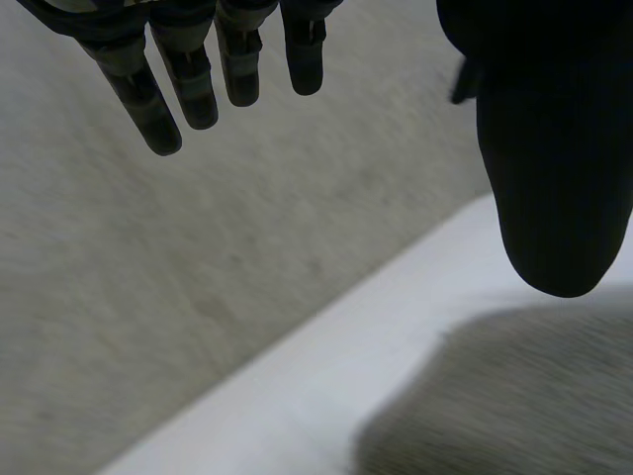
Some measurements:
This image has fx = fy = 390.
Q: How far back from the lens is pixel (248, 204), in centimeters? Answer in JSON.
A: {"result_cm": 62.9}
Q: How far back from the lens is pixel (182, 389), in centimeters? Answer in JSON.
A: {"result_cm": 55.4}
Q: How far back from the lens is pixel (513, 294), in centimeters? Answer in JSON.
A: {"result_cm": 38.2}
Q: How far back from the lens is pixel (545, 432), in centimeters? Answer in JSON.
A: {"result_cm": 22.4}
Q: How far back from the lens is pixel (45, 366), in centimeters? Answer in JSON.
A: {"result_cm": 48.5}
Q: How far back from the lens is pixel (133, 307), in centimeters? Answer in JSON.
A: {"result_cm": 53.7}
